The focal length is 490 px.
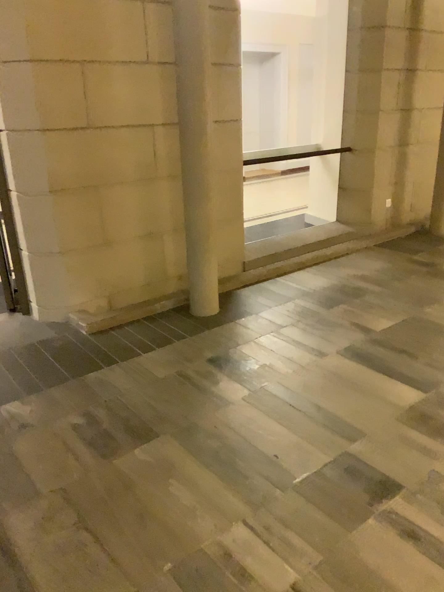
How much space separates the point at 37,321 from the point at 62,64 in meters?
1.74

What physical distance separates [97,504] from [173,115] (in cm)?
277

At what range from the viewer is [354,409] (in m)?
2.44

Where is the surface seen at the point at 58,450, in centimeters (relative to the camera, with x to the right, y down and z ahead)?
(-73, 72, 219)

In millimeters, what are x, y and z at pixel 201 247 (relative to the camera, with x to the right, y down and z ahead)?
(-137, -291, 3387)

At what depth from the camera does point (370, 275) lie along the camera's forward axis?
169 inches

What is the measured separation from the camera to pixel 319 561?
1645 mm

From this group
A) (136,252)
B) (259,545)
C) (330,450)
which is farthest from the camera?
(136,252)

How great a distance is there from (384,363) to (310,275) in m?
1.58

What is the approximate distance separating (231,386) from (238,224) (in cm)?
209

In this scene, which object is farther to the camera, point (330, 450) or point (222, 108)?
point (222, 108)

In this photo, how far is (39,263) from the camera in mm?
3430

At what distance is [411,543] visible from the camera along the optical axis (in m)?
1.69

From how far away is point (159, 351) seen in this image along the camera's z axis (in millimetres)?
3076

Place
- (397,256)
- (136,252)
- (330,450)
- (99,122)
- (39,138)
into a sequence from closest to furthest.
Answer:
(330,450)
(39,138)
(99,122)
(136,252)
(397,256)

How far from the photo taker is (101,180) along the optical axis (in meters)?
3.43

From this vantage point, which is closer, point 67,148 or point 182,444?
point 182,444

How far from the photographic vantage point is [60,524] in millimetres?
1811

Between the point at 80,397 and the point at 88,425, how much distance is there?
0.27m

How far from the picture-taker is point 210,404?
8.28 ft

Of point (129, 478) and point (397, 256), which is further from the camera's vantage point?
point (397, 256)

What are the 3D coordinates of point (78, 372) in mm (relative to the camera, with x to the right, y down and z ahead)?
(-828, 481, 2848)

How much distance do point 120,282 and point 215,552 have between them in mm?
2400
